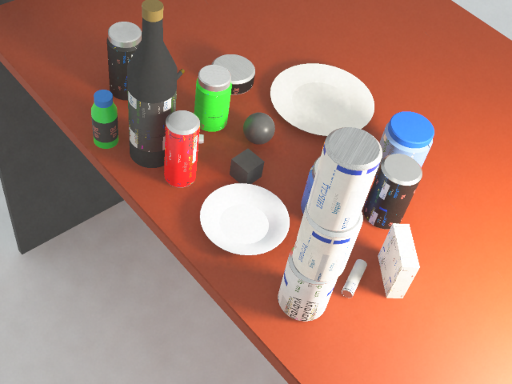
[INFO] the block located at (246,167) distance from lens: 114cm
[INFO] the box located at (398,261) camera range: 100cm
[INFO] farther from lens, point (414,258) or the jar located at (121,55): The jar located at (121,55)
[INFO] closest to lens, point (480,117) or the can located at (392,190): The can located at (392,190)
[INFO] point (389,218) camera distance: 111cm
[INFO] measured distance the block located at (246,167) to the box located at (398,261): 30cm
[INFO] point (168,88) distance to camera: 104cm
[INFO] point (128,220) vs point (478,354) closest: Point (478,354)
